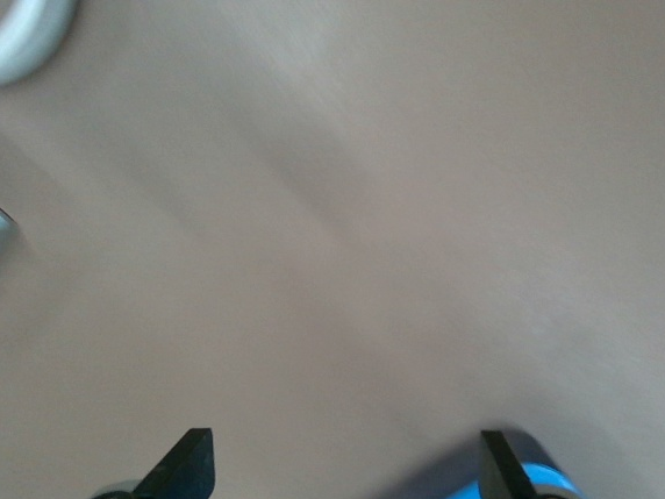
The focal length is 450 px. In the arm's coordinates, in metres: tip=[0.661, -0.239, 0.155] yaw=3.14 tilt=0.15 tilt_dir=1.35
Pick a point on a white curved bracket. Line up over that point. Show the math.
White curved bracket: pixel (34, 26)
Going straight down, the gripper lands at: (366, 321)
Error right in the image ≈ -0.189 m
Error up in the image ≈ 0.189 m
Image right, in the arm's axes = (cos(yaw), sin(yaw)) = (cos(3.14), sin(3.14)) = (-1.000, 0.002)
Image up, in the arm's axes = (-sin(yaw), cos(yaw)) = (-0.002, -1.000)
Move = error right × image right + error up × image up = -0.189 × (-1.000, 0.002) + 0.189 × (-0.002, -1.000) = (0.189, -0.189) m
New position = tip + move = (0.661, -0.239) + (0.189, -0.189) = (0.850, -0.428) m
Distance to move = √(0.189² + (-0.189)²) = 0.267 m
Lined up before moving (within 0.02 m)? 0.267 ≥ 0.02, so no
